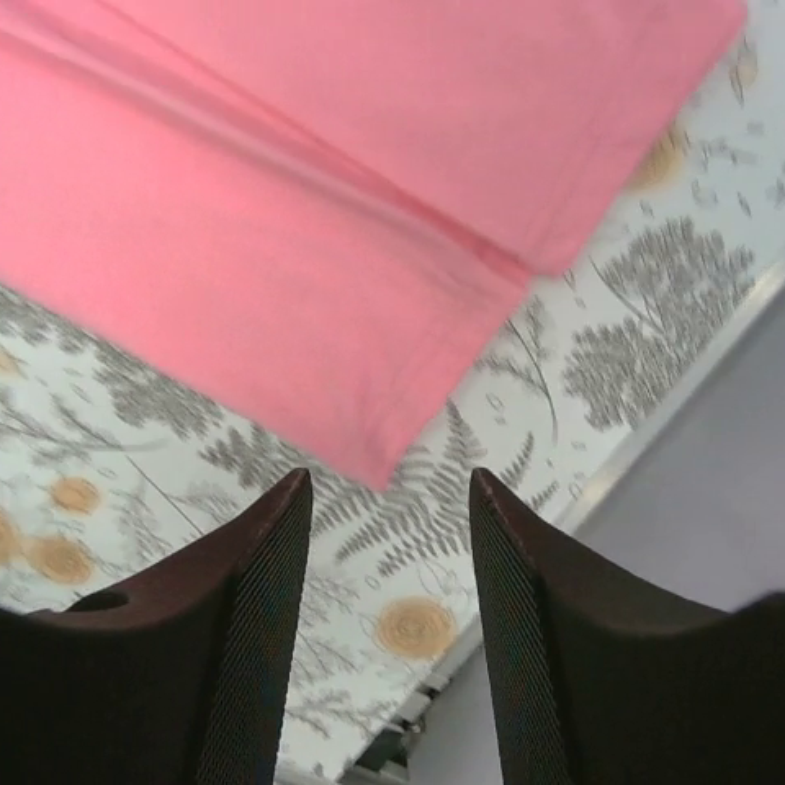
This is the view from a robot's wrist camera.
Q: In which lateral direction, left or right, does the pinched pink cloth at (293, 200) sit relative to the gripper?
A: Left.
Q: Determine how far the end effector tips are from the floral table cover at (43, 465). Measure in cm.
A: 20.7cm.
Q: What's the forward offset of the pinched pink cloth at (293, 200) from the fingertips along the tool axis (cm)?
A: 13.0cm.
